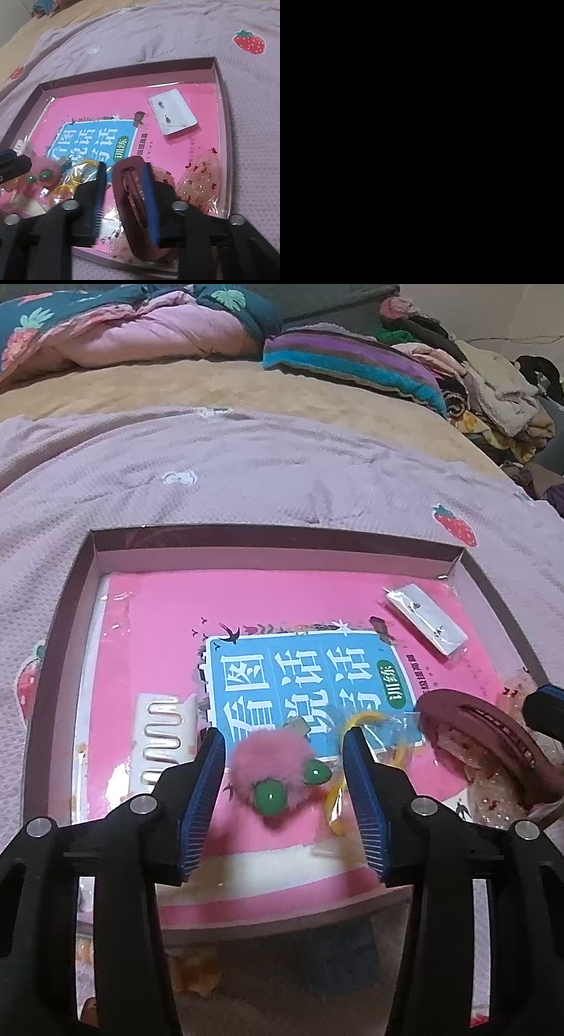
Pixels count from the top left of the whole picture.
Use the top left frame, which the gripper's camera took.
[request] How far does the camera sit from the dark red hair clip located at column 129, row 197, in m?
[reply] 0.137m
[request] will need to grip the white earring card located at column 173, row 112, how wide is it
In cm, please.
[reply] 4.1cm
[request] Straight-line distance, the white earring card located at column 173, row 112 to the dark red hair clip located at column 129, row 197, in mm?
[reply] 114mm
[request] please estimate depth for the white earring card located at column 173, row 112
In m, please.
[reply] 0.214m
